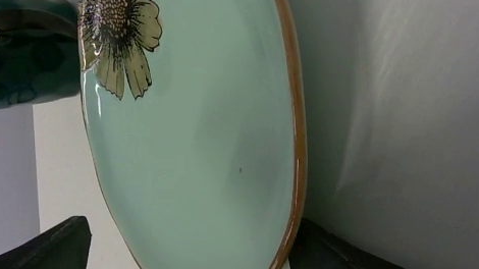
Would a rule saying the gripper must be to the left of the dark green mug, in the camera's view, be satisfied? no
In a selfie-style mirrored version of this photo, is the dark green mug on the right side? yes
